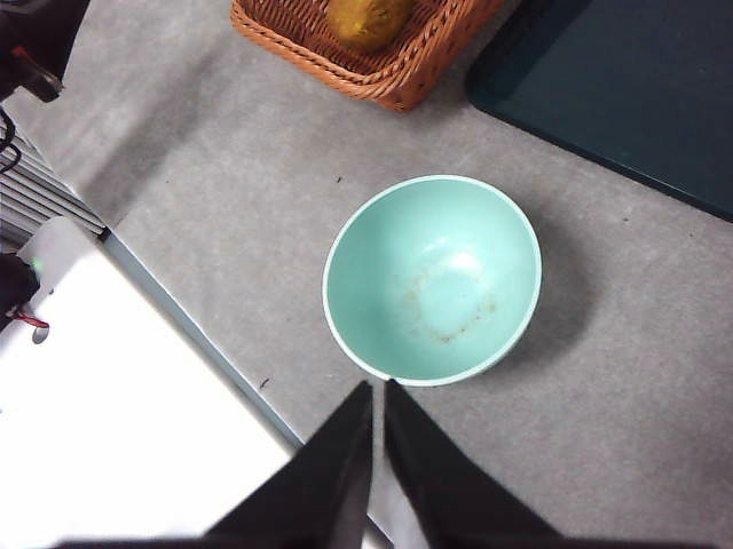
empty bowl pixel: column 432, row 279
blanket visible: False.
